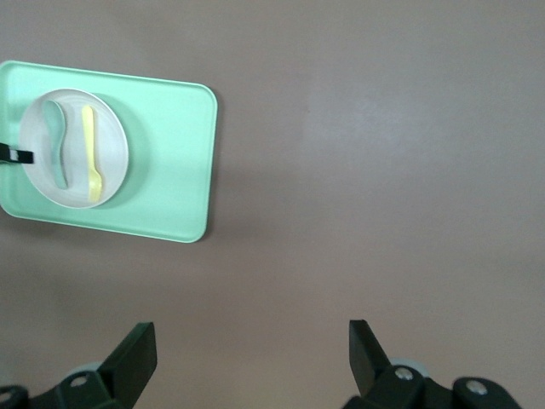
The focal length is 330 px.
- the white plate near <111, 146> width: 16.4 cm.
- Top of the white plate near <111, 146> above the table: 2.4 cm.
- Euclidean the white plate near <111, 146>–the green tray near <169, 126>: 10.7 cm.
